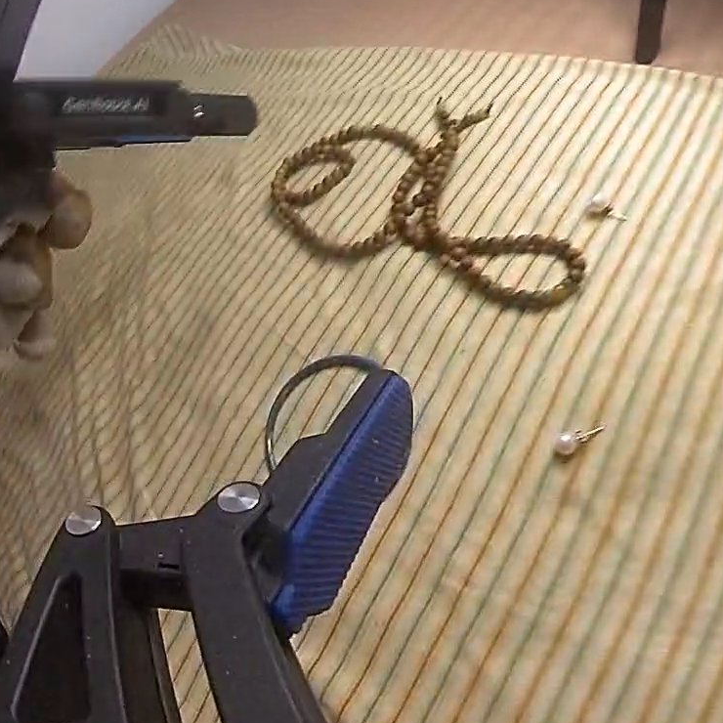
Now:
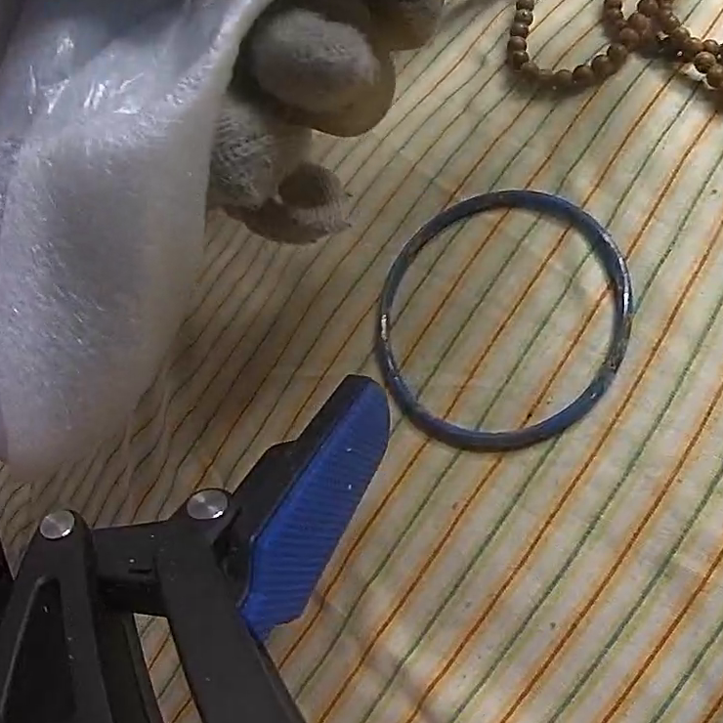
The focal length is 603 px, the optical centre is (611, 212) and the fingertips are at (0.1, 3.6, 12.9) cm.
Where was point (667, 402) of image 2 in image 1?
[433, 485]
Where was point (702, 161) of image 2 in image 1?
[458, 328]
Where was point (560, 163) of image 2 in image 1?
[372, 334]
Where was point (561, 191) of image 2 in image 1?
[371, 353]
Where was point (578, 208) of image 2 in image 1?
[382, 365]
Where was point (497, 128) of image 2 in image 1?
[332, 313]
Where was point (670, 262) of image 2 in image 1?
[436, 396]
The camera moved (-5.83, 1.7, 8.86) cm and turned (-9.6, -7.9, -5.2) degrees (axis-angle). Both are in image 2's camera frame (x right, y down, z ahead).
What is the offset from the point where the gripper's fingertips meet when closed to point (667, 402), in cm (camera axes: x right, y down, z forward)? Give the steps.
In image 1: (433, 485)
Lens distortion: too large to triangulate
Depth by eye ≈ 13.8 cm
Right of the camera ≈ 1.3 cm
Down from the camera ≈ 4.5 cm
From the fingertips = (right, down, depth) − fingertips = (1.3, 4.5, 13.8) − (0.1, 3.6, 12.9) = (1.2, 0.9, 0.9) cm
Between the fingers? maybe
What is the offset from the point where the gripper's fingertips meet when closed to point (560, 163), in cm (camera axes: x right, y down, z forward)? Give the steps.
In image 1: (372, 334)
Lens distortion: too large to triangulate
Depth by eye ≈ 17.7 cm
Right of the camera = (x − centre x) × depth ÷ focal length = (560 − 611) × 17.7 ÷ 603 = -1.5 cm
Down from the camera = (y − centre y) × depth ÷ focal length = (163 − 212) × 17.7 ÷ 603 = -1.4 cm
From the fingertips = (right, down, depth) − fingertips = (-1.5, -1.4, 17.7) − (0.1, 3.6, 12.9) = (-1.6, -5.0, 4.8) cm
Between the fingers? no
